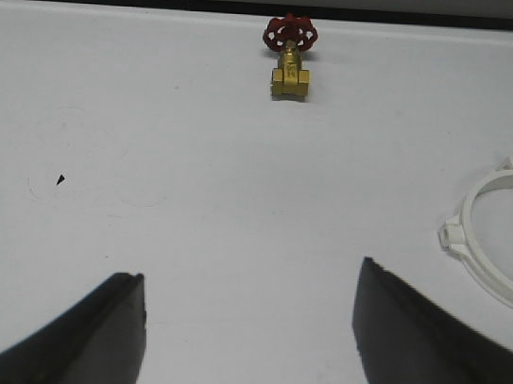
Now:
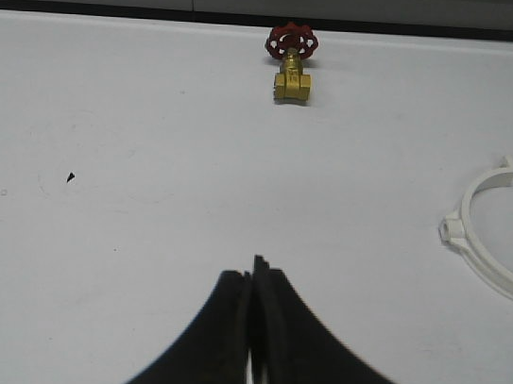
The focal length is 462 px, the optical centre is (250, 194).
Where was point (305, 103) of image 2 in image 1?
[304, 99]
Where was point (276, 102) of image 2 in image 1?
[273, 98]
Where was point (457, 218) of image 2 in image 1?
[458, 223]
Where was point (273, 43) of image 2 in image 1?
[271, 35]
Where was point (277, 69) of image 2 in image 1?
[274, 63]
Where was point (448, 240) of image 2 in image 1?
[448, 246]
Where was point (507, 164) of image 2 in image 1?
[511, 166]
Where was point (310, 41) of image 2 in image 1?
[309, 33]
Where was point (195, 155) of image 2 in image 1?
[189, 155]
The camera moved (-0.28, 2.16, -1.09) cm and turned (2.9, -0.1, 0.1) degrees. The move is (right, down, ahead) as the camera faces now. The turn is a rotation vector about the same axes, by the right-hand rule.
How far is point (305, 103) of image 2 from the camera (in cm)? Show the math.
Match in image 1: (304, 99)
Lens distortion: small
Without the rotation = (304, 99) rotated by (-2.9, 0.1, -0.1) degrees = (304, 123)
Parallax in y = 123 - 103 = 20 px
Pixels from centre = 123 - 194 = -71 px
Depth = (focal length × move down - pixels from centre × move ahead) / parallax = (462 × 2.16 - (-71) × (-1.09)) / 20 = (997.92 - 77.39) / 20 = 920.53 / 20 = 46.0 cm
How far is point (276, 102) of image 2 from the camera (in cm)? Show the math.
Match in image 1: (273, 98)
Lens distortion: small
Without the rotation = (273, 98) rotated by (-2.9, 0.1, -0.1) degrees = (273, 122)
Parallax in y = 122 - 102 = 20 px
Pixels from centre = 122 - 194 = -72 px
Depth = (focal length × move down - pixels from centre × move ahead) / parallax = (462 × 2.16 - (-72) × (-1.09)) / 20 = (997.92 - 78.48) / 20 = 919.44 / 20 = 46.0 cm
